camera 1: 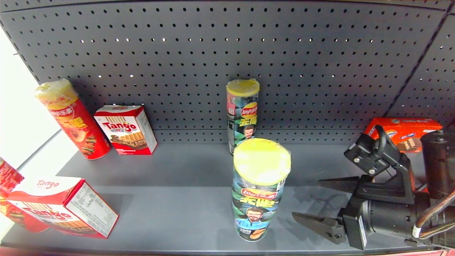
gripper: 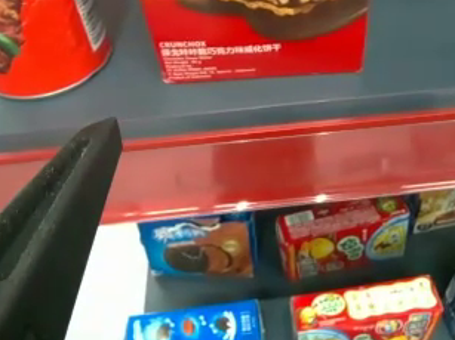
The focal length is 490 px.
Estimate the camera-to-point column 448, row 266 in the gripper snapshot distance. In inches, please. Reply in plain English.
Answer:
The camera is 22 inches from point column 448, row 266 in the gripper snapshot.
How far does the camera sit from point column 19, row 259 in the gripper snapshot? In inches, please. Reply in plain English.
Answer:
About 3 inches from the camera.
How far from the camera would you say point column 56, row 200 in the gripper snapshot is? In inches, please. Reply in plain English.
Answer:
Depth: 4 inches.
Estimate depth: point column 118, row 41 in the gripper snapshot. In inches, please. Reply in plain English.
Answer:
The depth is 10 inches.
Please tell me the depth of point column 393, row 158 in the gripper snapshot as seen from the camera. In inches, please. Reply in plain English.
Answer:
Maybe 8 inches.
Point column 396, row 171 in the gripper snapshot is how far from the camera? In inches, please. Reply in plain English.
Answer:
9 inches.
